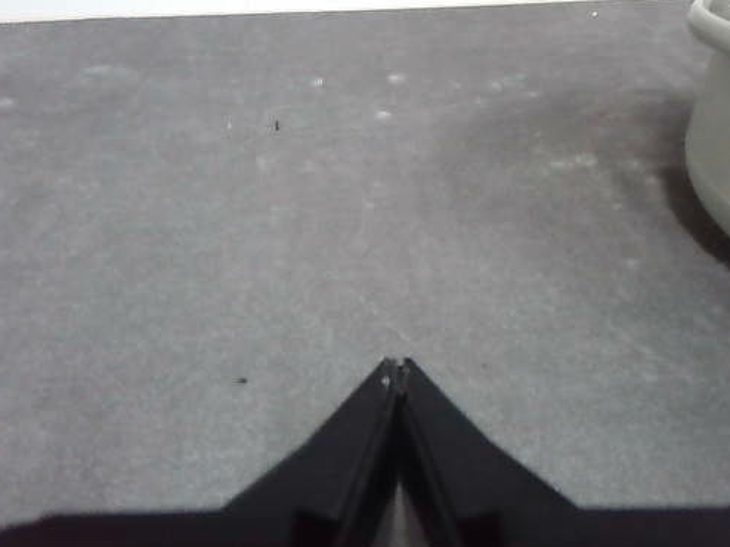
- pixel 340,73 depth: 54.8 cm
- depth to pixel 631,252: 34.2 cm
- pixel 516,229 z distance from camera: 36.1 cm
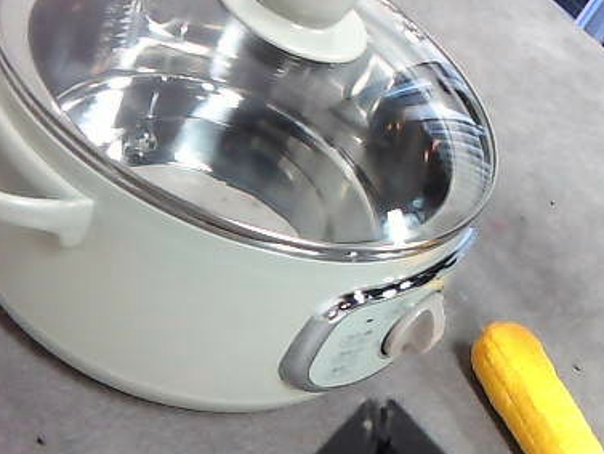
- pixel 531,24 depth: 89.0 cm
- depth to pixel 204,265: 27.5 cm
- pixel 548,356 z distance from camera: 49.2 cm
